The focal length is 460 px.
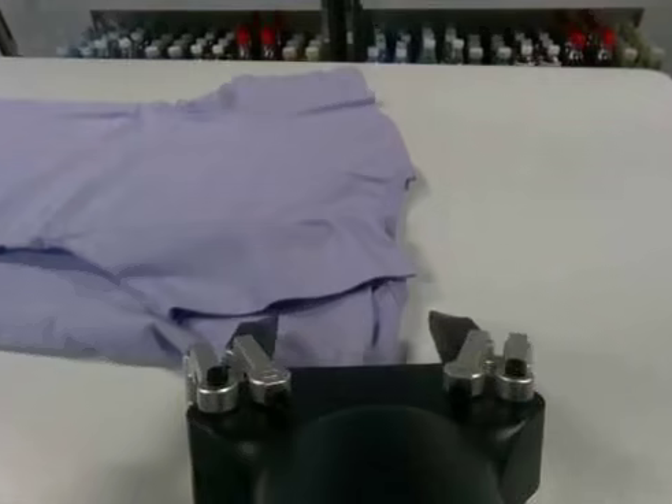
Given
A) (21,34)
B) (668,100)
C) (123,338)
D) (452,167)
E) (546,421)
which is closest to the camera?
(546,421)

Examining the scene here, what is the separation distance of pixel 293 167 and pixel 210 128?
0.119 meters

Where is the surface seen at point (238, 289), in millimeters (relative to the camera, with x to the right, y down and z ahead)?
(-59, 23, 280)

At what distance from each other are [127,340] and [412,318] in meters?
0.159

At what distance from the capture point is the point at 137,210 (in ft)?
1.166

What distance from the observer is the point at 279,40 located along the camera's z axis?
1422 mm

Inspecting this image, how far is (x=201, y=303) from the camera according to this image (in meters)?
0.273

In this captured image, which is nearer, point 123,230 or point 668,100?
point 123,230

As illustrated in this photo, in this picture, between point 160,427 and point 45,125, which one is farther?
point 45,125

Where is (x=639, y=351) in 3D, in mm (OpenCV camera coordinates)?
(163, 53, 231)

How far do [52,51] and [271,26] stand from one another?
708 mm

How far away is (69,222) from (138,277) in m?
0.096

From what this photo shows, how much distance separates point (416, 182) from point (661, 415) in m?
0.231

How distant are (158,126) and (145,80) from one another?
0.524 ft

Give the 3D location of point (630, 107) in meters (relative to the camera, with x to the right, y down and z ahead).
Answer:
(0.308, -0.151, 0.453)

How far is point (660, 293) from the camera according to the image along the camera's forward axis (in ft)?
0.850

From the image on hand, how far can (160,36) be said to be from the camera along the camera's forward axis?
1.549m

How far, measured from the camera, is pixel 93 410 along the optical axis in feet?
0.757

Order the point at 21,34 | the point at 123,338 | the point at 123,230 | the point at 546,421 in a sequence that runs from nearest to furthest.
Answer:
1. the point at 546,421
2. the point at 123,338
3. the point at 123,230
4. the point at 21,34

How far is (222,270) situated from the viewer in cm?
29.5

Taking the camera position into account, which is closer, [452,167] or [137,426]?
[137,426]

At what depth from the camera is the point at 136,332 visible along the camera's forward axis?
259 mm

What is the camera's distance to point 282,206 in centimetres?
34.6
